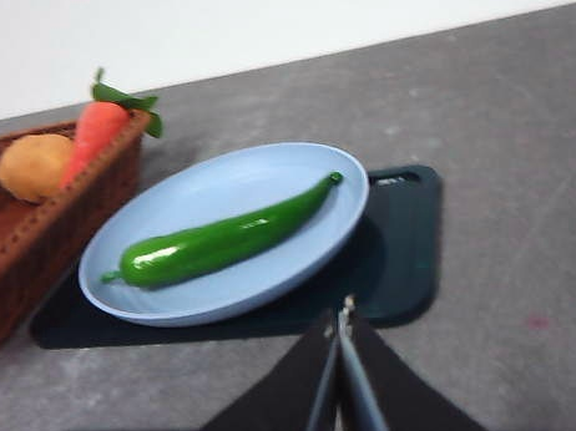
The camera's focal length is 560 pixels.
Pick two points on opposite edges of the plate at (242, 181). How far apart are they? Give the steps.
Actual span: about 18.6 cm
Opposite edges: (90, 299), (364, 170)
Span in pixels = sqrt((364 - 90)^2 + (299 - 170)^2) = 303 px
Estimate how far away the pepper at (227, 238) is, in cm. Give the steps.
Actual span: about 15.0 cm
Opposite edges: (105, 282), (322, 204)
Span in pixels = sqrt((322 - 105)^2 + (282 - 204)^2) = 231 px
Distance = focal length * actual span / span in pixels = 560 * 15.0 / 231 = 36.4 cm
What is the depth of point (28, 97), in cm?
83.2
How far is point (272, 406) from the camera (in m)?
0.085
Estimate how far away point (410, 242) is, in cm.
34.6
